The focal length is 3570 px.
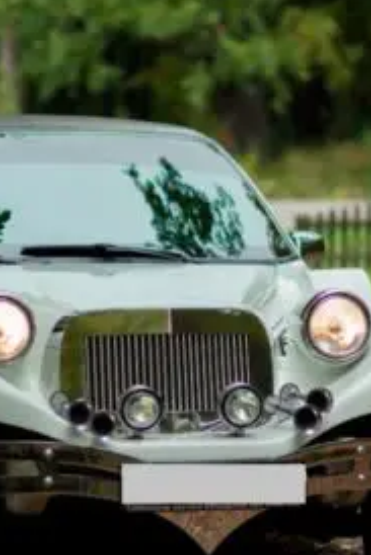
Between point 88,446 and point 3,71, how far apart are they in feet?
204

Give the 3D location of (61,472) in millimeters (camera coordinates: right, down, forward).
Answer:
(-380, 601, 10958)

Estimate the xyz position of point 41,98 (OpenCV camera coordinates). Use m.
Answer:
(-2.98, -3.71, 73.99)

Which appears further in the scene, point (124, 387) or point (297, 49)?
point (297, 49)

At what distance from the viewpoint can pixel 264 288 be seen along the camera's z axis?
11.8m

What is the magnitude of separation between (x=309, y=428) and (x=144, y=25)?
5517 centimetres

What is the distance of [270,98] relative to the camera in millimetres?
76293

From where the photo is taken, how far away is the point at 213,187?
13175 mm

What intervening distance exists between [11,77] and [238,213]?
5977cm

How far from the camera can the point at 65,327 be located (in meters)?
11.2

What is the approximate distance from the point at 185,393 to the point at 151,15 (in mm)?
54959

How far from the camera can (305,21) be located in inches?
2733

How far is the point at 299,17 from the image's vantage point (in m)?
69.6

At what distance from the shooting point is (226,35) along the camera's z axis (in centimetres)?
6890

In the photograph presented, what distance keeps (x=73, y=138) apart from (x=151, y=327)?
7.02 ft

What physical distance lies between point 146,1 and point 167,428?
55.7 m

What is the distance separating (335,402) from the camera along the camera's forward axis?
11306 mm

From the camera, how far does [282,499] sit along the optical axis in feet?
36.1

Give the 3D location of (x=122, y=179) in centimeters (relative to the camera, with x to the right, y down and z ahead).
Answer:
(-23, -36, 1296)

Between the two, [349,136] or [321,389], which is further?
[349,136]

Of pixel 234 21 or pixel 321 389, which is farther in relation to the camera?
pixel 234 21
